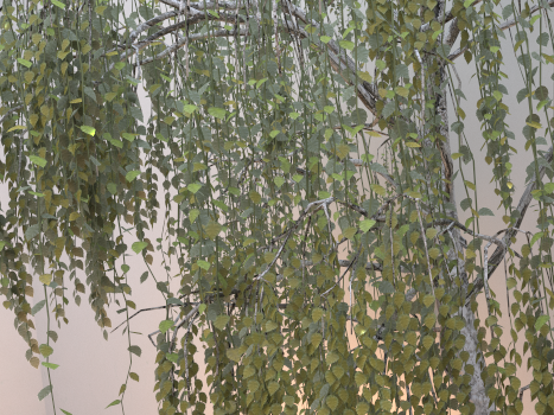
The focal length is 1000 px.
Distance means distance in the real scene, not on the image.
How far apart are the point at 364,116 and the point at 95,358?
9.81 feet

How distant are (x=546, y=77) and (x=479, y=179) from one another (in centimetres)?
38

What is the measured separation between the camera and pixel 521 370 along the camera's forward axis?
3059 millimetres

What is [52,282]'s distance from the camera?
1.98m

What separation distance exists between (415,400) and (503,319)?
1.69 meters

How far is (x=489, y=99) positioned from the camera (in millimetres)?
1813

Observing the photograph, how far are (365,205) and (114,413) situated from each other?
9.63ft

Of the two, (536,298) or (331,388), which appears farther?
(536,298)

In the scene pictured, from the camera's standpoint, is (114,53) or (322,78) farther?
(114,53)

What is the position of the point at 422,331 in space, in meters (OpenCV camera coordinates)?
(0.21, 0.18, 1.50)

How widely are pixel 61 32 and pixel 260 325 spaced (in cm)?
70

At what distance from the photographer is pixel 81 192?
196 cm

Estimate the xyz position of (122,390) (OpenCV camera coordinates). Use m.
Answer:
(-0.32, 0.40, 2.30)

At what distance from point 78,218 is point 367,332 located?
689 millimetres

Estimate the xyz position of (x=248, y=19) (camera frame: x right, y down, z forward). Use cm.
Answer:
(-5, -33, 192)

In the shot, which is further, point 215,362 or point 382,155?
point 382,155

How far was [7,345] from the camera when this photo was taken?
14.6 feet

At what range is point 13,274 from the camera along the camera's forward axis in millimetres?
2258

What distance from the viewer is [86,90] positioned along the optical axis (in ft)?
6.58

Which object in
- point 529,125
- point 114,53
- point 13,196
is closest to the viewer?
point 529,125

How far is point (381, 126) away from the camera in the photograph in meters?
1.95

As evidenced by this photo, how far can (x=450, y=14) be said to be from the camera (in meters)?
2.23

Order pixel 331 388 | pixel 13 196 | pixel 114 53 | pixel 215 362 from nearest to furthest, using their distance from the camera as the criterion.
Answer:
pixel 331 388, pixel 215 362, pixel 114 53, pixel 13 196
